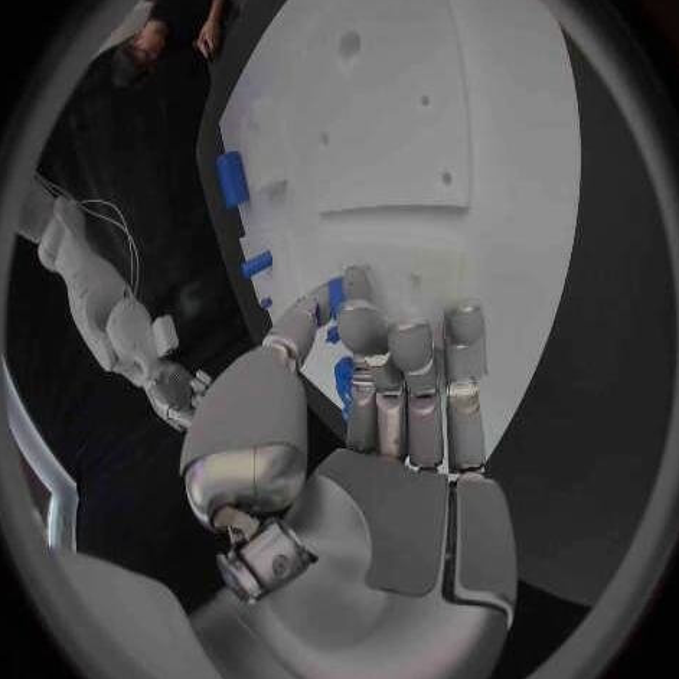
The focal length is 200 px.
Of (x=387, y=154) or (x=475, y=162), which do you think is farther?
(x=387, y=154)

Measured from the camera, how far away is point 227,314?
70.3cm

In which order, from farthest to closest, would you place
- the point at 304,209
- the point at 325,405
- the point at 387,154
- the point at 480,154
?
the point at 325,405 → the point at 304,209 → the point at 387,154 → the point at 480,154

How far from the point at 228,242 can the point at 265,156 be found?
0.405 metres

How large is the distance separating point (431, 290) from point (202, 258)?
0.725m

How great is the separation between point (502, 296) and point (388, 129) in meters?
0.088

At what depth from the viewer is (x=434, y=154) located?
0.067 metres

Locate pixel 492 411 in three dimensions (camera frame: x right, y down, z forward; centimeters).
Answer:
(10.0, 3.8, 10.2)

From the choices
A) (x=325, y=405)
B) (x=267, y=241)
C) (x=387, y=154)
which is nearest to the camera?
(x=387, y=154)

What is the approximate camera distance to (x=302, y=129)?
11.6cm

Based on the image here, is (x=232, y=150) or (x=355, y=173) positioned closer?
(x=355, y=173)

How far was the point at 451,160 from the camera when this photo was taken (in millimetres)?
63

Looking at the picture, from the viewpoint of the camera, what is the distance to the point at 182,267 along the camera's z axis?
1.719 feet

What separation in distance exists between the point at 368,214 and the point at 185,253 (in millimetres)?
686

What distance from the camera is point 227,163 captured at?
187 mm

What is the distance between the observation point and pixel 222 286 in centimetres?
65.1

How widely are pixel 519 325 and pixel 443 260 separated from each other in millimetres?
48

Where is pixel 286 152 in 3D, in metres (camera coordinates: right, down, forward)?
(-0.048, -0.134, 0.141)

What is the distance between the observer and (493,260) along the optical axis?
0.238ft

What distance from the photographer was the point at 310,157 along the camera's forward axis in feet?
0.402

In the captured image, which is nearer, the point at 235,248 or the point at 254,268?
the point at 254,268

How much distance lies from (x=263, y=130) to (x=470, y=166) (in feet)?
0.531

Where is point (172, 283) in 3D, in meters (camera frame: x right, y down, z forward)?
(-0.568, -0.152, 0.515)
